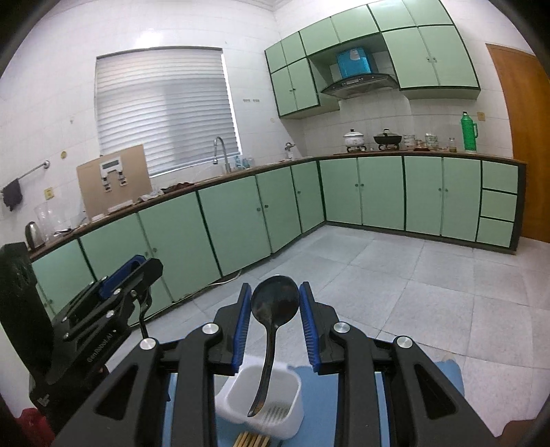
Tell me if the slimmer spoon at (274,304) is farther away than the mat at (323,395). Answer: Nope.
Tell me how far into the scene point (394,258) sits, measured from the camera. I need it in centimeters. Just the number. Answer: 145.5
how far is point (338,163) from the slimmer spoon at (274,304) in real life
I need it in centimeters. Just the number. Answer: 214.4
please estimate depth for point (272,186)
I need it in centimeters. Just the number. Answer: 178.4
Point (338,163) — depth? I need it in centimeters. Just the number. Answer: 201.4
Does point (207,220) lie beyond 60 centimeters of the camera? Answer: Yep.
